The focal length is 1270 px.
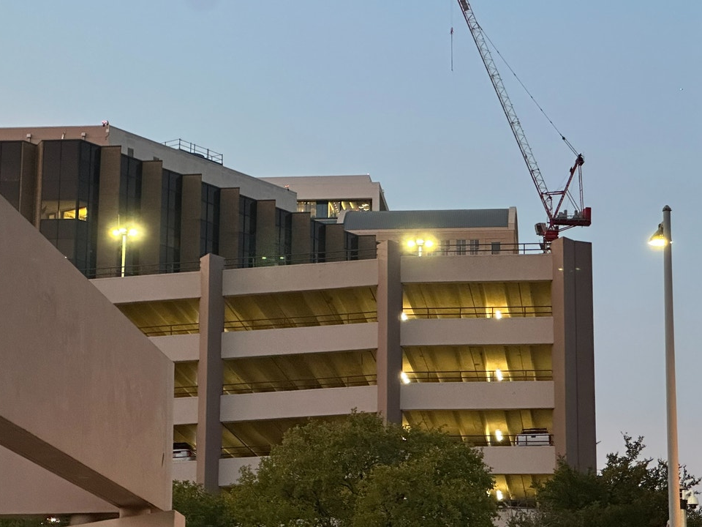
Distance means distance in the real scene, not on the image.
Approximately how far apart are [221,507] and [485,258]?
83.4 feet

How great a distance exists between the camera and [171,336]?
251 ft

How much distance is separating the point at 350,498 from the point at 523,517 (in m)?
10.7

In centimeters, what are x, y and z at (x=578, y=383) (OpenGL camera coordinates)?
(1266, -669, -7078)

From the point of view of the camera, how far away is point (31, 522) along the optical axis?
4638cm

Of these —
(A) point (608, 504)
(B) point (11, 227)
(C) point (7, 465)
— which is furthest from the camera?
(A) point (608, 504)

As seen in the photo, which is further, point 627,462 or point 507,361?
point 507,361

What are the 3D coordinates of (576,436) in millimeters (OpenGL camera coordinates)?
(12328, -9452, -69594)

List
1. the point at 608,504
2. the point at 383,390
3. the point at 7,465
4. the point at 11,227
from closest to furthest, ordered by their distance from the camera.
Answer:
the point at 11,227
the point at 7,465
the point at 608,504
the point at 383,390

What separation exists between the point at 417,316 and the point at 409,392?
27.6 feet

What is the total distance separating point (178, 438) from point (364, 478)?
111 feet

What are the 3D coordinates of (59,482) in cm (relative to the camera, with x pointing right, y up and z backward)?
(-303, -228, -1321)

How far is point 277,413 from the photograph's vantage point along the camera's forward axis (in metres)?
72.4

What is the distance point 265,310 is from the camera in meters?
79.6

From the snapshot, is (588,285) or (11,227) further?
(588,285)

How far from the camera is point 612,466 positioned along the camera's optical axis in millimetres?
52207

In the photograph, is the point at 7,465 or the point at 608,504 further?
the point at 608,504

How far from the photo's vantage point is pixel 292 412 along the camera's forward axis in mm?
71977

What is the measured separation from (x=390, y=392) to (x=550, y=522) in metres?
23.0

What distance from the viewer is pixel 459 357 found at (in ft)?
253

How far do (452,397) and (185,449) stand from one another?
52.7 feet

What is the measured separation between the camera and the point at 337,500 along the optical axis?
1810 inches

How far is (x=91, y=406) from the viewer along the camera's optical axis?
1033cm
